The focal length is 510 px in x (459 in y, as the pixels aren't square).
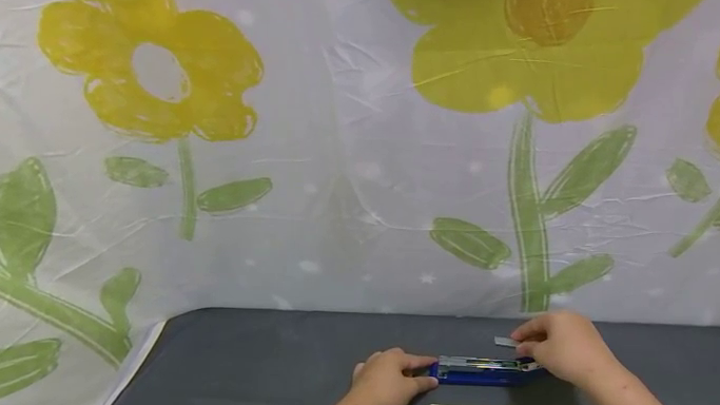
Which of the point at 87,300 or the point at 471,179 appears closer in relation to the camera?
the point at 471,179

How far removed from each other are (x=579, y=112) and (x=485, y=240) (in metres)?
0.21

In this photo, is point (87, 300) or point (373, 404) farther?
point (87, 300)

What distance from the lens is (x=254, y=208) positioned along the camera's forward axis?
64.3 cm

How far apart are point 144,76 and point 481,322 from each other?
1.726 ft

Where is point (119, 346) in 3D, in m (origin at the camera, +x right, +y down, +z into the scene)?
(-0.292, 0.199, 0.671)

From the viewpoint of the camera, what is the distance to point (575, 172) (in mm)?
541

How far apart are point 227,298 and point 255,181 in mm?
243

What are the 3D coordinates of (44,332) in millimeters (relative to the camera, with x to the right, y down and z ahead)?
(-305, 144, 547)

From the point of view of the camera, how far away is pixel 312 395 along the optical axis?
0.64m

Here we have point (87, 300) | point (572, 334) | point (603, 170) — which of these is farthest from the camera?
point (87, 300)

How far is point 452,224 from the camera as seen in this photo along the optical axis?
608 mm

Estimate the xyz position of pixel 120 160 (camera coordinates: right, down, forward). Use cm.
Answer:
(-24.6, -4.6, 59.4)

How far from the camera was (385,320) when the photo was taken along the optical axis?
741 millimetres

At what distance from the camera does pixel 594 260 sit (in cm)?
62.4

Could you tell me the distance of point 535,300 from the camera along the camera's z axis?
2.249 feet

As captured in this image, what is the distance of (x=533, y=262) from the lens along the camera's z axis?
0.64 meters

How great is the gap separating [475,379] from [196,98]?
0.48 metres

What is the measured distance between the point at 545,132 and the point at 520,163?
47 millimetres

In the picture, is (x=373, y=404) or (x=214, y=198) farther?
(x=214, y=198)

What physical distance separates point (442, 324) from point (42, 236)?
48.1 centimetres

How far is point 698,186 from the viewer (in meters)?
0.53

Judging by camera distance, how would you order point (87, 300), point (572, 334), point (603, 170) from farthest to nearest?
point (87, 300)
point (603, 170)
point (572, 334)
